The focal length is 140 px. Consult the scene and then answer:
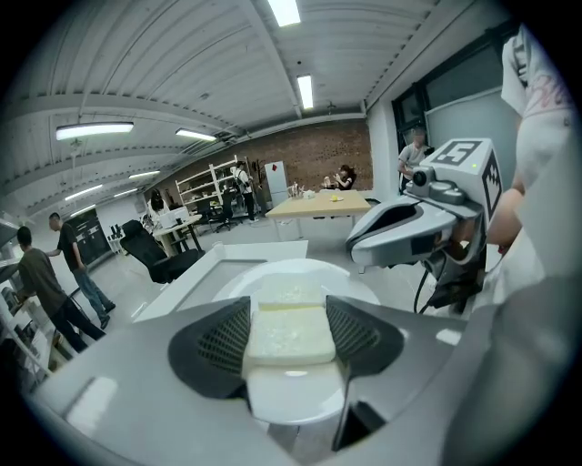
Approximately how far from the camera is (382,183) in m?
2.995

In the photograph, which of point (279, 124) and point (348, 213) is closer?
point (348, 213)

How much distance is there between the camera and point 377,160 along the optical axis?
9.785ft

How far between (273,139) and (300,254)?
13.635ft

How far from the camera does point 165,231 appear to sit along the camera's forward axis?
1.667 meters

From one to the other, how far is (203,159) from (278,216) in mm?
4816

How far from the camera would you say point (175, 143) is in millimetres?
2744

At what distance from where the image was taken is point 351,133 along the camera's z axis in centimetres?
311.9

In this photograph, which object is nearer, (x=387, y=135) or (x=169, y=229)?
(x=169, y=229)

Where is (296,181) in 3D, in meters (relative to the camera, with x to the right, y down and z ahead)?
(0.173, -1.532, 3.962)

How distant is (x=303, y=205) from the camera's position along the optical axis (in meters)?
1.413

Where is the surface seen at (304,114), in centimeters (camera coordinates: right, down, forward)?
(36.6, -310.9, 293.1)

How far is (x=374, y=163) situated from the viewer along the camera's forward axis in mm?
3245

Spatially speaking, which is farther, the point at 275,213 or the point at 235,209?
the point at 235,209

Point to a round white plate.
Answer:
[337, 280]

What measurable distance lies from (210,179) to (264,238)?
10.650 feet

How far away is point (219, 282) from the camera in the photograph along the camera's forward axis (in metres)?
0.438

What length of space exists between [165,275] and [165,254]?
1.579 feet
